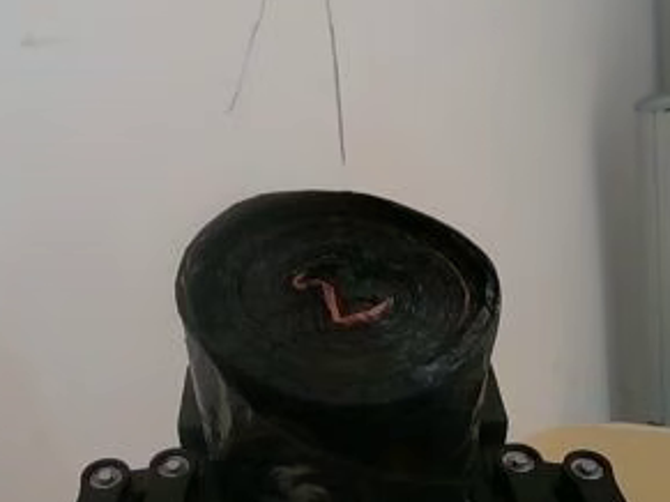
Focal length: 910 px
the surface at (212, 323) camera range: 13.8cm
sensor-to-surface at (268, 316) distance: 13.9cm
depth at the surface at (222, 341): 13.5cm
